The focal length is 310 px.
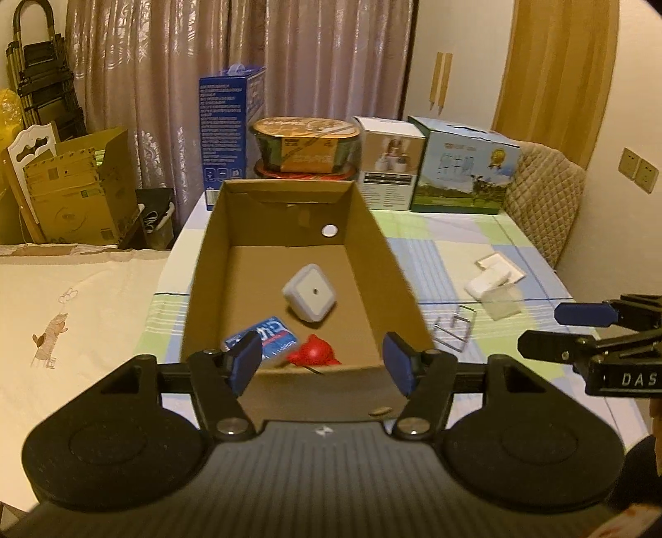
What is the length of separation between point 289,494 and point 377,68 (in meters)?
1.673

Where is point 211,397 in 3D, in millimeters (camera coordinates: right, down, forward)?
(-29, 35, 71)

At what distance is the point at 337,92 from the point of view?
4.487 feet

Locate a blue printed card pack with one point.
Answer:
[265,336]

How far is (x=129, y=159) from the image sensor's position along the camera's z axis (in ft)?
3.369

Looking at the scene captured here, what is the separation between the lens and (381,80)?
1.383m

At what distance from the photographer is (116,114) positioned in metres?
1.279

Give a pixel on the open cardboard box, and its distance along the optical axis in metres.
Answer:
(232, 257), 0.508 metres

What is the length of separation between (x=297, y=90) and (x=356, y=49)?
365 mm

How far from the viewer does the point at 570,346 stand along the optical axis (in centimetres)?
12.7

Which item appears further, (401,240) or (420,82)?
(420,82)

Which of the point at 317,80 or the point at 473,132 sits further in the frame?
the point at 317,80

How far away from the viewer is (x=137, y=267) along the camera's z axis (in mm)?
849

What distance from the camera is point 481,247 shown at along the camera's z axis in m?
0.606

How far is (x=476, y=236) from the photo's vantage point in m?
0.641

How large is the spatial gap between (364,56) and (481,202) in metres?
1.029

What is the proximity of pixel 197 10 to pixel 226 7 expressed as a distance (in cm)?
15.4

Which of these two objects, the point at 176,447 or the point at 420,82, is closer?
the point at 176,447

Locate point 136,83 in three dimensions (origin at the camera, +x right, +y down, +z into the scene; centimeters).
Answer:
(-97.6, -93.0, 119.4)
